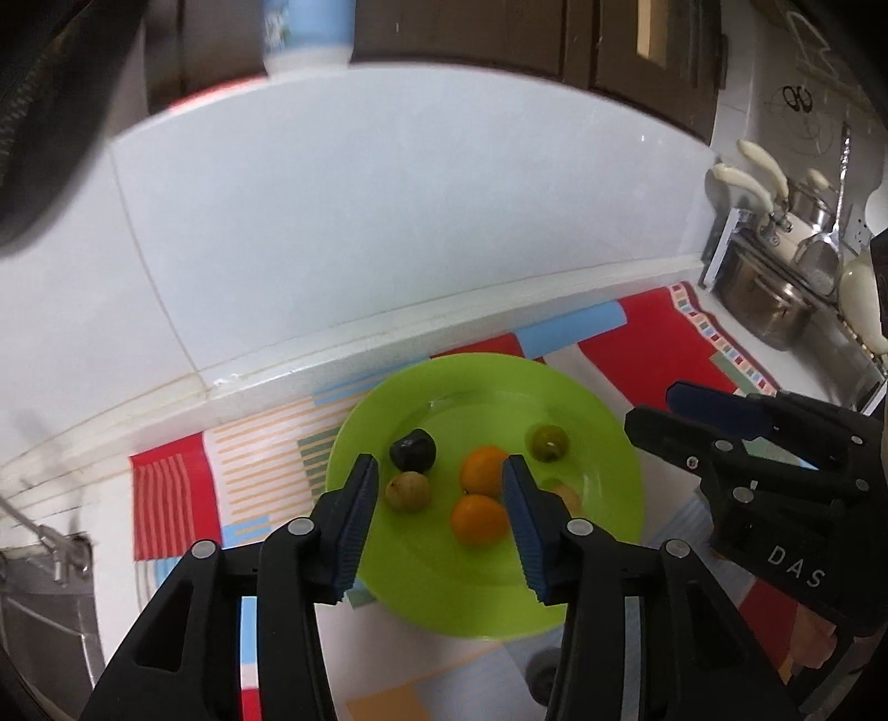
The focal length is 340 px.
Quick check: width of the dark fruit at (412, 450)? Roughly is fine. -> 30 millimeters
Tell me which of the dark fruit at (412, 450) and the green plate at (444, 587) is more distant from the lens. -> the dark fruit
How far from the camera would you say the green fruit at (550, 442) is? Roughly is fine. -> 224 millimeters
